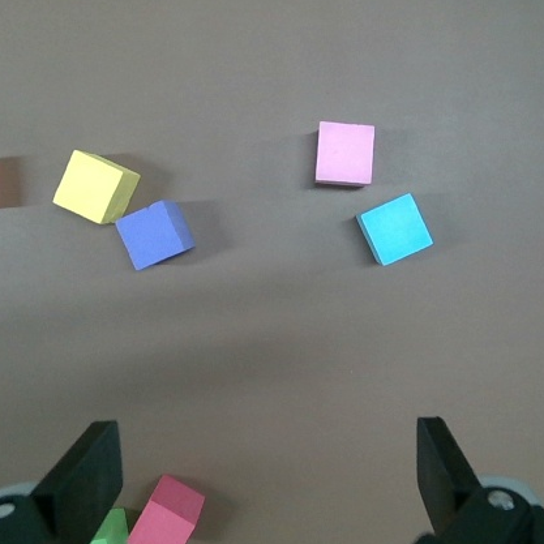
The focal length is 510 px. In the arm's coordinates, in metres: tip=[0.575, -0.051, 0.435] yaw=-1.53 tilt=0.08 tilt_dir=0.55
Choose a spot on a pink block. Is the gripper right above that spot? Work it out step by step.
Pink block: pixel (345, 144)
Where the gripper would land: (306, 274)
Gap right in the picture ≈ 0.044 m
Gap up in the picture ≈ 0.146 m
Picture right, in the arm's axes = (cos(yaw), sin(yaw)) = (cos(-1.53), sin(-1.53)) = (0.041, -0.999)
Picture up, in the arm's axes = (-sin(yaw), cos(yaw)) = (0.999, 0.041)
Move = gap right × picture right + gap up × picture up = 0.044 × (0.041, -0.999) + 0.146 × (0.999, 0.041) = (0.148, -0.038) m
New position = tip + move = (0.575, -0.051) + (0.148, -0.038) = (0.723, -0.089) m
Length of the move = √(0.148² + (-0.038)²) = 0.153 m
Lined up (within 0.02 m)? 0.153 ≥ 0.02, so no
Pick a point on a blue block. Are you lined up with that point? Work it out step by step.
Blue block: pixel (394, 228)
Where the gripper would land: (306, 274)
Gap right in the picture ≈ 0.096 m
Gap up in the picture ≈ 0.055 m
Picture right, in the arm's axes = (cos(yaw), sin(yaw)) = (cos(-1.53), sin(-1.53)) = (0.041, -0.999)
Picture up, in the arm's axes = (-sin(yaw), cos(yaw)) = (0.999, 0.041)
Move = gap right × picture right + gap up × picture up = 0.096 × (0.041, -0.999) + 0.055 × (0.999, 0.041) = (0.059, -0.094) m
New position = tip + move = (0.575, -0.051) + (0.059, -0.094) = (0.634, -0.145) m
Length of the move = √(0.059² + (-0.094)²) = 0.111 m
Lined up (within 0.02 m)? 0.111 ≥ 0.02, so no
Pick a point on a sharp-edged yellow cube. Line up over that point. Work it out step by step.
Sharp-edged yellow cube: pixel (95, 189)
Where the gripper would land: (306, 274)
Gap right in the picture ≈ -0.224 m
Gap up in the picture ≈ 0.100 m
Picture right, in the arm's axes = (cos(yaw), sin(yaw)) = (cos(-1.53), sin(-1.53)) = (0.041, -0.999)
Picture up, in the arm's axes = (-sin(yaw), cos(yaw)) = (0.999, 0.041)
Move = gap right × picture right + gap up × picture up = -0.224 × (0.041, -0.999) + 0.100 × (0.999, 0.041) = (0.091, 0.228) m
New position = tip + move = (0.575, -0.051) + (0.091, 0.228) = (0.666, 0.177) m
Length of the move = √(0.091² + 0.228²) = 0.245 m
Lined up already (within 0.02 m)? 0.245 ≥ 0.02, so no
